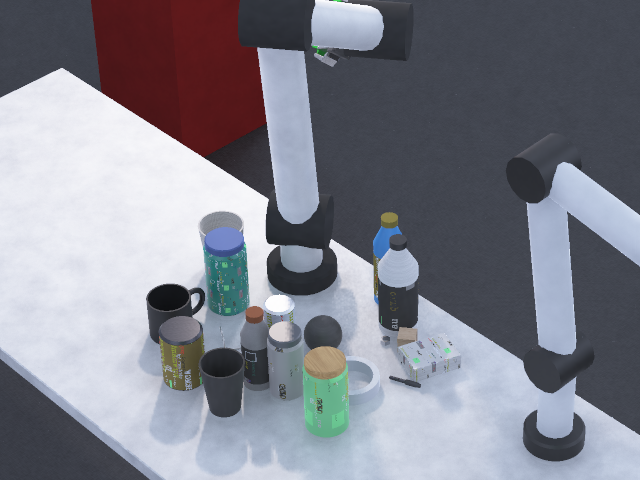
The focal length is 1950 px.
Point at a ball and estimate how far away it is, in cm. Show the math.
Position in the image: (322, 332)
Endpoints: (304, 333), (341, 330)
Span in pixels = sqrt((341 - 304)**2 + (333 - 330)**2) = 37 px
True span ~ 6.5 cm
Distance = focal length * true span / span in pixels = 1950 * 6.5 / 37 = 342.6 cm
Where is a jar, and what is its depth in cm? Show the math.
Position in the image: (226, 271)
Endpoints: (223, 227), (229, 315)
Span in pixels = sqrt((229 - 223)**2 + (315 - 227)**2) = 88 px
True span ~ 15.9 cm
Distance = focal length * true span / span in pixels = 1950 * 15.9 / 88 = 352.3 cm
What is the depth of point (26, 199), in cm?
374.8
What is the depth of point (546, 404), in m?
3.11
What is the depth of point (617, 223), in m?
2.80
